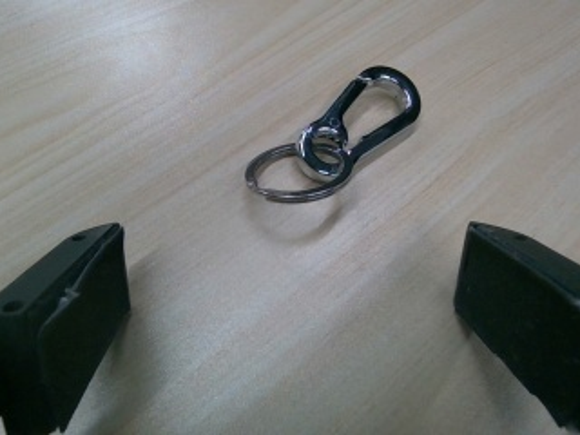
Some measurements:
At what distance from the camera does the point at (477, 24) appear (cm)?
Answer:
16 cm
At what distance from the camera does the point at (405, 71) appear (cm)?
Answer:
15 cm
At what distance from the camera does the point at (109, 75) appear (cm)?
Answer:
13 cm
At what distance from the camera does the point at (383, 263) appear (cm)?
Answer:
11 cm
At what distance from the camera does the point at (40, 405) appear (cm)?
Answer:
6 cm
